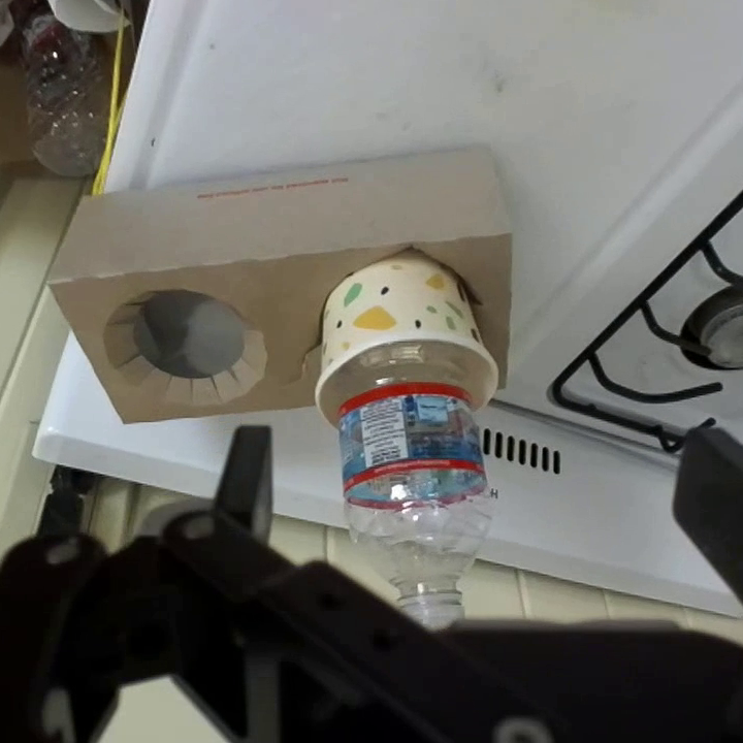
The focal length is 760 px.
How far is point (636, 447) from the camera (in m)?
0.647
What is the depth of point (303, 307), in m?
0.368
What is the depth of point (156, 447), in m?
0.488
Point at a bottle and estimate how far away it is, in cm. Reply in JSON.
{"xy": [60, 55], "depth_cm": 57.4}
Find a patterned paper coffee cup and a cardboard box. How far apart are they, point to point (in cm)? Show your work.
Patterned paper coffee cup: at (399, 300), depth ≈ 33.3 cm
Cardboard box: at (253, 240), depth ≈ 35.4 cm
Offset across the image ≈ 7.3 cm
Depth offset = 35.4 - 33.3 = 2.1 cm
Straight-line distance = √(offset across the image² + depth offset²) = √(7.3² + 2.1²) = 7.6 cm
